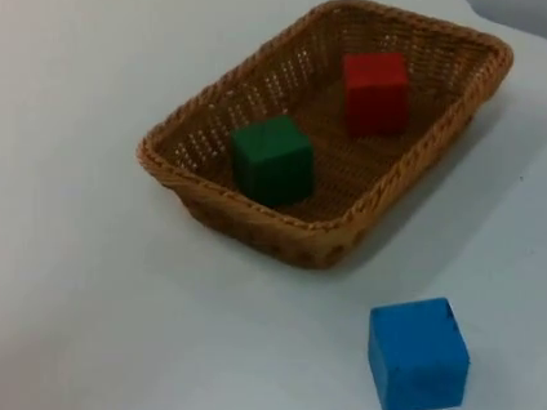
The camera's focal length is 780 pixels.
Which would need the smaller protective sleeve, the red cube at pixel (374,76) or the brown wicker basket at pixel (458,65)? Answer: The red cube
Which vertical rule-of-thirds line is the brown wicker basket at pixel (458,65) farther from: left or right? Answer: Left
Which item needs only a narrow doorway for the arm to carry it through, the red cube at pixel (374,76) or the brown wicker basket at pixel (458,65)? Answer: The red cube
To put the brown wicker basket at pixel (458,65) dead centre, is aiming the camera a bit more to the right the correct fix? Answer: Yes
